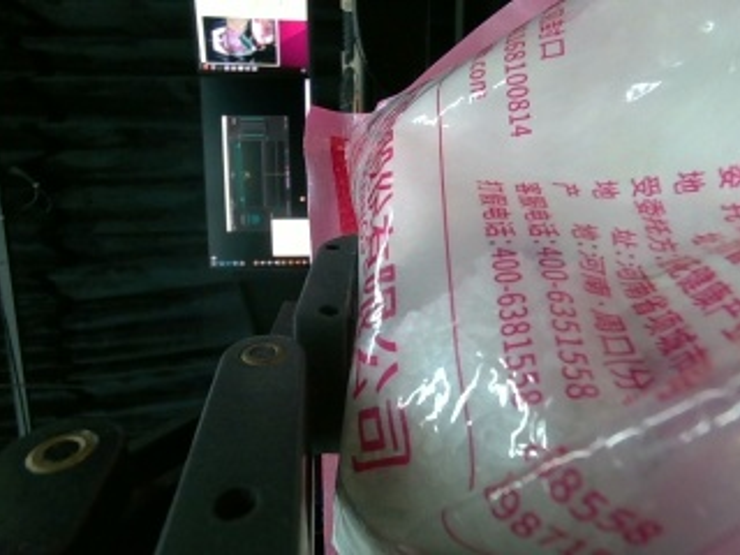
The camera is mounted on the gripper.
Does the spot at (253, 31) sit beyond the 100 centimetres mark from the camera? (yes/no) yes
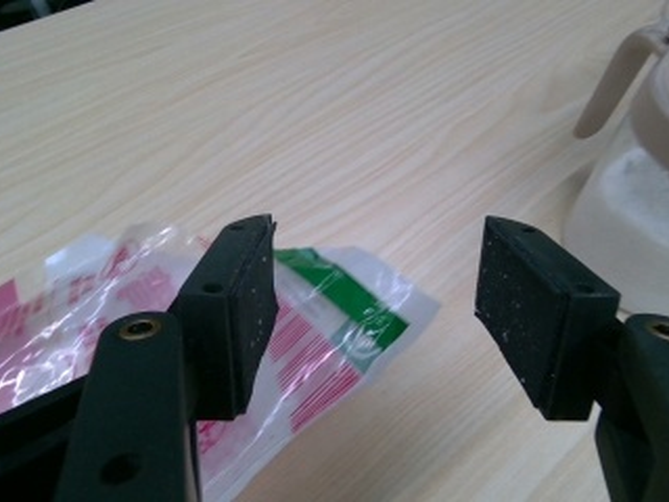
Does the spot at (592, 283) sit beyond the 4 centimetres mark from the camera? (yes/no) yes
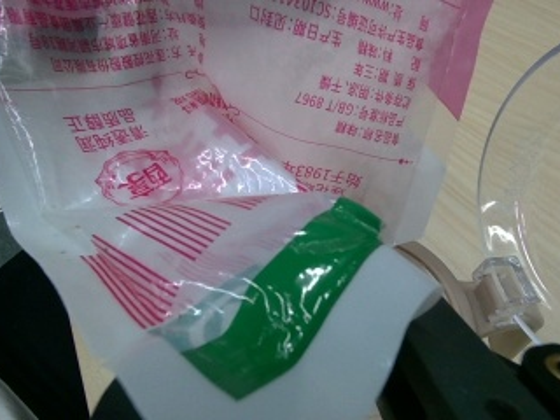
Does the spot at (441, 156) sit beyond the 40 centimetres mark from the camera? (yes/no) no
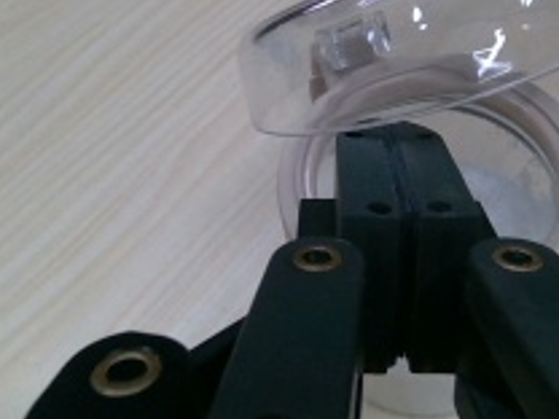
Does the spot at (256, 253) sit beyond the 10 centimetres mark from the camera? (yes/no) yes
